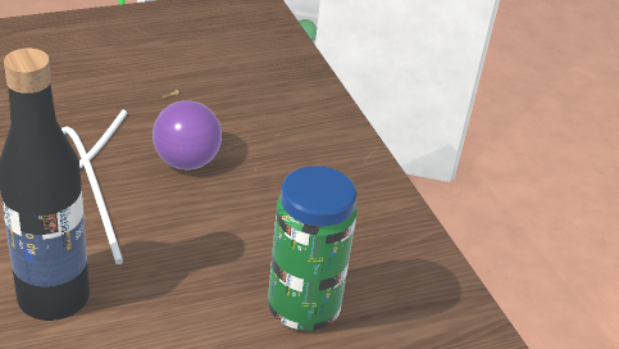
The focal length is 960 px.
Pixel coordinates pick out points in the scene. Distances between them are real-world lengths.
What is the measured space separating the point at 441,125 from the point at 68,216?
1.48 meters

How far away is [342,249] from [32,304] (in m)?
0.25

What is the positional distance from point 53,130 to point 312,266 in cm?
21.9

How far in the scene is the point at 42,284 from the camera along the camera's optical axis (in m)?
0.74

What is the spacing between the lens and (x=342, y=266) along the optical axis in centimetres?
75.3

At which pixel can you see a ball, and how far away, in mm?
(187, 135), 891 mm

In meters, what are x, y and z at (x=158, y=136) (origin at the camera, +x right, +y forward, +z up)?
(-0.143, 0.902, 0.036)

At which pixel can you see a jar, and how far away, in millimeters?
[312, 246], 724 millimeters

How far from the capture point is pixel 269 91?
1052 millimetres

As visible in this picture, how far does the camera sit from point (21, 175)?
26.79 inches

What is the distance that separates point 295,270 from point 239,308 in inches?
3.37

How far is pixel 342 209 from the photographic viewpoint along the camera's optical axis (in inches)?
28.04

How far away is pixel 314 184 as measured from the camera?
2.395 feet

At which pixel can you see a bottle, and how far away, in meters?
[41,195], 0.688 meters

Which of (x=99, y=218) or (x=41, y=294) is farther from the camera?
(x=99, y=218)

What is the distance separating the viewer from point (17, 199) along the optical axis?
0.69 meters

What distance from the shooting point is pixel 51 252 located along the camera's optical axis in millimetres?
725

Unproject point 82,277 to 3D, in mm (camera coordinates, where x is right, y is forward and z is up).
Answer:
(-184, 768, -83)

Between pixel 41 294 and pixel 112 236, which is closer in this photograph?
pixel 41 294
